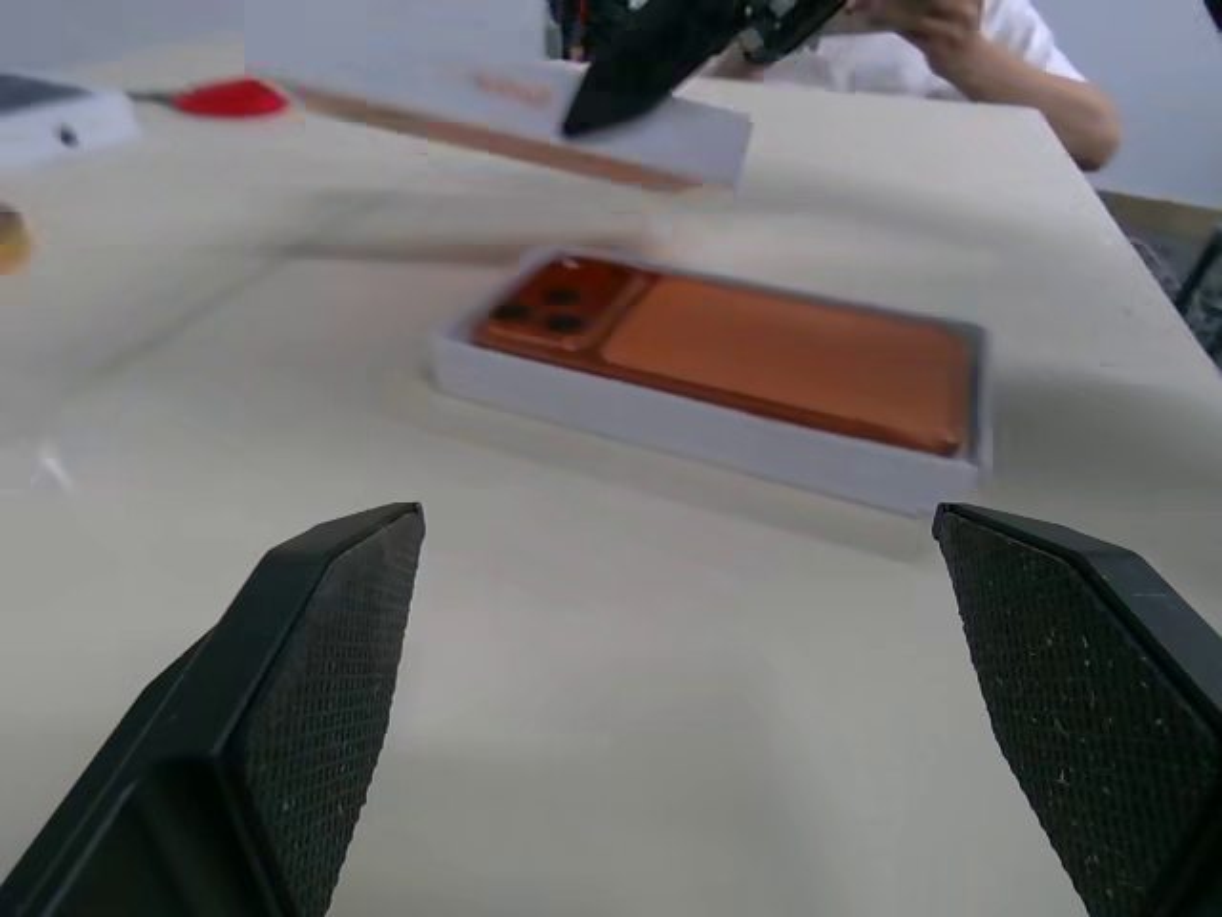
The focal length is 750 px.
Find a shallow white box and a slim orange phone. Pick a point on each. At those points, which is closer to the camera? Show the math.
Shallow white box: pixel (867, 472), depth ≈ 21.3 cm
Slim orange phone: pixel (669, 319), depth ≈ 25.9 cm
Comparison: 21.3 < 25.9
Closer to the camera: shallow white box
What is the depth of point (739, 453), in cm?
22.5
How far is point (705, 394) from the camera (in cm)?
22.7
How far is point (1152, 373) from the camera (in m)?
0.279
